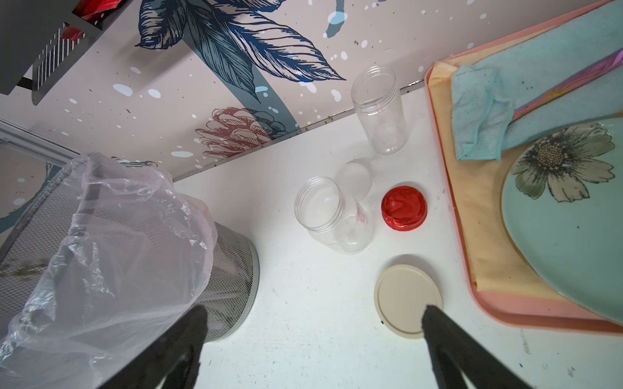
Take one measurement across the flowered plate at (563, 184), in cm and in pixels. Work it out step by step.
Physical size ≈ 17.4 cm
Edge pixels: (561, 129), (561, 294)
Size in the image = 294 - 129 = 165 px
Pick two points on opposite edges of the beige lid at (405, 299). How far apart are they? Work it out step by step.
Physical size ≈ 8.0 cm
Edge pixels: (387, 326), (424, 273)
Size in the image = √((424 - 387)² + (326 - 273)²) = 65 px
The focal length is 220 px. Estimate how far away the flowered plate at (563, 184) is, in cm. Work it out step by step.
Depth = focal length · physical size / size in the image = 220 · 17.4 / 165 = 23.2 cm
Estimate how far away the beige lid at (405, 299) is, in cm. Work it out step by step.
Depth = focal length · physical size / size in the image = 220 · 8.0 / 65 = 27.1 cm
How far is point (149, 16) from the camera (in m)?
0.355
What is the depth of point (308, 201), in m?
0.263
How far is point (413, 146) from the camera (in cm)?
36.4
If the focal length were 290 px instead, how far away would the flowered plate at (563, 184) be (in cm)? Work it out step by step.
Depth = focal length · physical size / size in the image = 290 · 17.4 / 165 = 30.6 cm
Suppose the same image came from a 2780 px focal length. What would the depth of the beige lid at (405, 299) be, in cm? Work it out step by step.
Depth = focal length · physical size / size in the image = 2780 · 8.0 / 65 = 342.2 cm
